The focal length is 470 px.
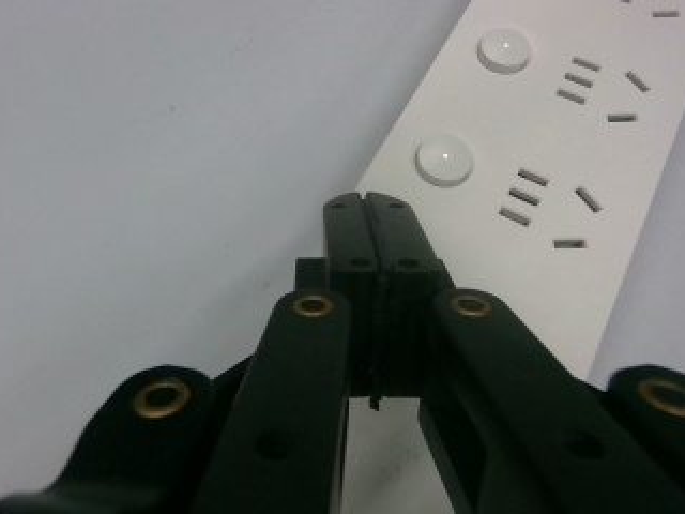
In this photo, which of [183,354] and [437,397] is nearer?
[437,397]

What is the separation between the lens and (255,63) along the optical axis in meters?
0.179

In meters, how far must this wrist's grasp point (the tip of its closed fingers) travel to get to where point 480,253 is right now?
0.028

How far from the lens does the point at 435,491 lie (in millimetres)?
86

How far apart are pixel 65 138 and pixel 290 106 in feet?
0.276

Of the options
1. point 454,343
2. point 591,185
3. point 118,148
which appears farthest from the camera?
point 118,148

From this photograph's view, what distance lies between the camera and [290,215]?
0.154 m

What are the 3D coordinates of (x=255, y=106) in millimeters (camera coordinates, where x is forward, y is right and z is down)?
(172, -32, -56)

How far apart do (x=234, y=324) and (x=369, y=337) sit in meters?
0.069

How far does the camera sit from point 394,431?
0.089 m

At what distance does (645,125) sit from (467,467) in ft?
0.363

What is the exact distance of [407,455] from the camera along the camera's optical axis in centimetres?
8.7

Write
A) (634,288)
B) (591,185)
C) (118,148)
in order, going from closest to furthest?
(591,185), (634,288), (118,148)

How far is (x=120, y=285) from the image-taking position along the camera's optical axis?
147 mm

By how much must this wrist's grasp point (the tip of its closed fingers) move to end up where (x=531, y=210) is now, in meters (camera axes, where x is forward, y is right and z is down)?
(0.008, 0.041, -0.014)

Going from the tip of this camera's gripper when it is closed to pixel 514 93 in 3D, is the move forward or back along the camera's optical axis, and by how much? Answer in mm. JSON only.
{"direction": "forward", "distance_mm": 22}

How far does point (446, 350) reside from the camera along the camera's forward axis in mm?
71

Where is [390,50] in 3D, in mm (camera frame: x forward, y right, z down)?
(179, 18, -80)

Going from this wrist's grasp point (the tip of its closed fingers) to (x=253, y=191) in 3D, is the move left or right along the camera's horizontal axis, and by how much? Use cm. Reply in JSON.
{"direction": "left", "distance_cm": 3.7}

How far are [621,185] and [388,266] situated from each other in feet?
0.258

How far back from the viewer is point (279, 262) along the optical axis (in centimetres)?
14.8

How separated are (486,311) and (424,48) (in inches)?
5.40

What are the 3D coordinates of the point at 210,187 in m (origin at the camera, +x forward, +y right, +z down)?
(0.159, -0.045, -0.024)

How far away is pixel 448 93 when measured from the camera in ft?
0.440

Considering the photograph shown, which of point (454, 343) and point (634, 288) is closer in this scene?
point (454, 343)

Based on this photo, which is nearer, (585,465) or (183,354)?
(585,465)

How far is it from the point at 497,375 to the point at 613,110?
0.105m
